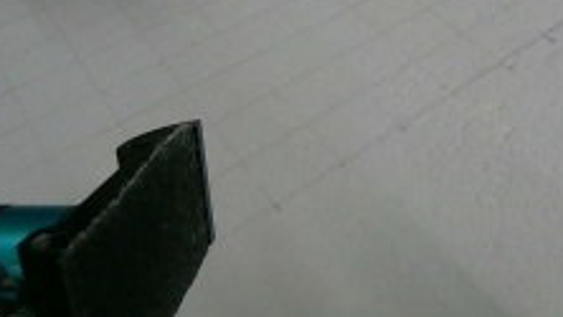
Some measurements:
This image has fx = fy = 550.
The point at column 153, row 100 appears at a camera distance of 201 mm.
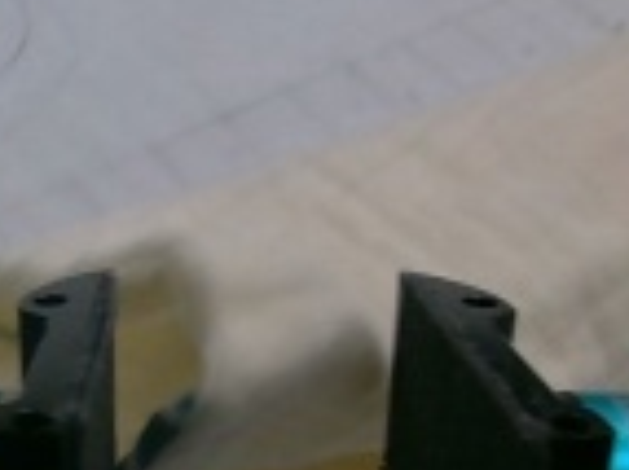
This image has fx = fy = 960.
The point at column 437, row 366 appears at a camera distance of 94 mm.
